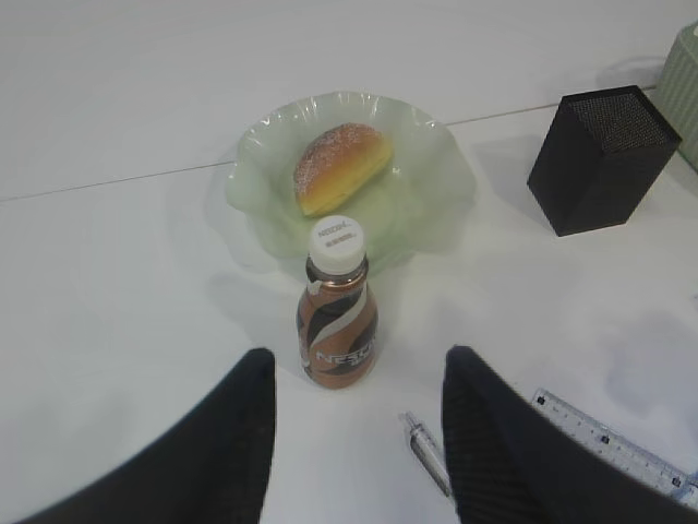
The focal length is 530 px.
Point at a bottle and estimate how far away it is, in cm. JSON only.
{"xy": [338, 311], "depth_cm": 33.0}
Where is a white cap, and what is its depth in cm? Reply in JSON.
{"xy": [338, 248], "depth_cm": 29.4}
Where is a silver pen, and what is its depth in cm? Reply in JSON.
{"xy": [422, 444], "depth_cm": 38.6}
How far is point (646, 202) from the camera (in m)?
0.536
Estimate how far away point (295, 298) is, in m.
0.463
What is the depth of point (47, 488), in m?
0.371
